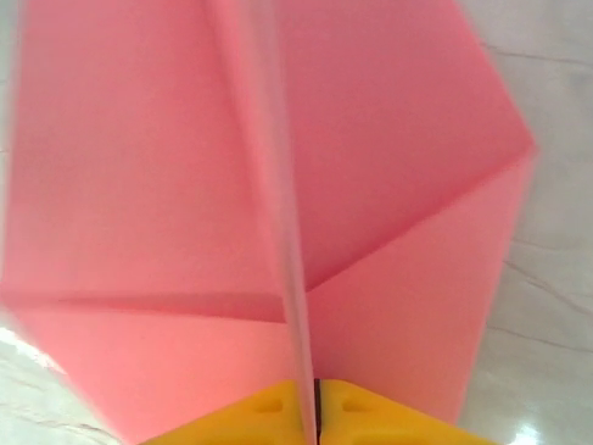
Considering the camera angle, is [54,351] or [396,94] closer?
[396,94]

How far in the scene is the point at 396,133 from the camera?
0.085 metres

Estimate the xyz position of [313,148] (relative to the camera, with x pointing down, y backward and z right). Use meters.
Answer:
(-0.014, -0.090, 0.003)

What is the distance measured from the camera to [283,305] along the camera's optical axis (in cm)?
9.9

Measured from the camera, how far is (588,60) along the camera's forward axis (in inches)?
2.94

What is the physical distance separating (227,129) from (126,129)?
2.3cm

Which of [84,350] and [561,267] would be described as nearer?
[561,267]

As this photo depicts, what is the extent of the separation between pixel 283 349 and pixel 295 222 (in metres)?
0.028

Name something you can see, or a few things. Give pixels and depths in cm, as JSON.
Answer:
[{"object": "salmon-pink paper sheet", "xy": [155, 163], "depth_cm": 10.1}]

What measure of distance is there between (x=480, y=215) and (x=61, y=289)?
0.096m

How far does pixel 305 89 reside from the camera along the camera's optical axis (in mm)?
88

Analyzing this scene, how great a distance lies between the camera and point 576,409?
8.7 centimetres

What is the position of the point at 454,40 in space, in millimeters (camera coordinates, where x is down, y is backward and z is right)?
(-30, -79, 27)

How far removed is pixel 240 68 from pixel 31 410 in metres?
0.107

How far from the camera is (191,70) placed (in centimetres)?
9.4

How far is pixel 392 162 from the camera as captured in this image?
86mm

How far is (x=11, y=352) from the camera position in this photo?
0.126 m

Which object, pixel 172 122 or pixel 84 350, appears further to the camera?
pixel 84 350
